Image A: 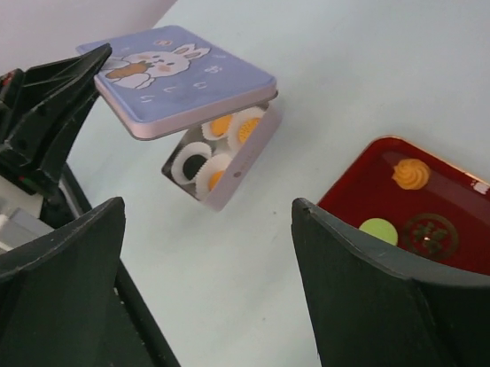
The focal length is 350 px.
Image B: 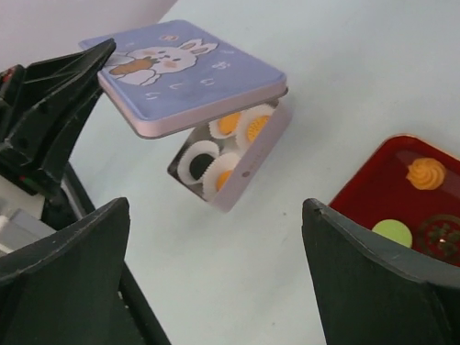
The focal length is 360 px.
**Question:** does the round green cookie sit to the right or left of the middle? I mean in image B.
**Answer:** Right.

